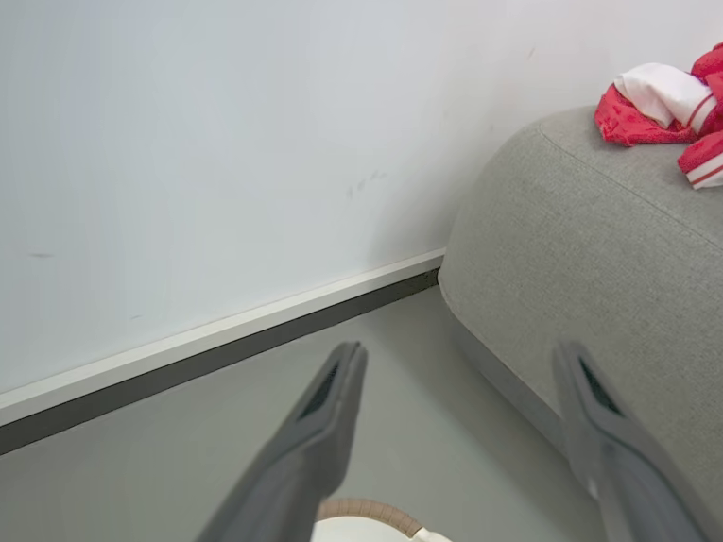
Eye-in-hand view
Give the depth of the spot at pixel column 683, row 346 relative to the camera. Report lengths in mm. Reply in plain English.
The spot at pixel column 683, row 346 appears at a camera distance of 314 mm.
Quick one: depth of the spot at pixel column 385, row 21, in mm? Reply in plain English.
The distance from the camera to the spot at pixel column 385, row 21 is 431 mm.
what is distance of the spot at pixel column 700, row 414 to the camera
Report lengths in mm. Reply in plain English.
From where the picture was taken, the spot at pixel column 700, row 414 is about 309 mm away.
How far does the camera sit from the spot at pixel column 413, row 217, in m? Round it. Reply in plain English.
The estimated depth of the spot at pixel column 413, row 217 from the camera is 0.61 m.
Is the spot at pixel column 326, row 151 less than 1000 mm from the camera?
Yep.
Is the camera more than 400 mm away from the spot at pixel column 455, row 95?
Yep.
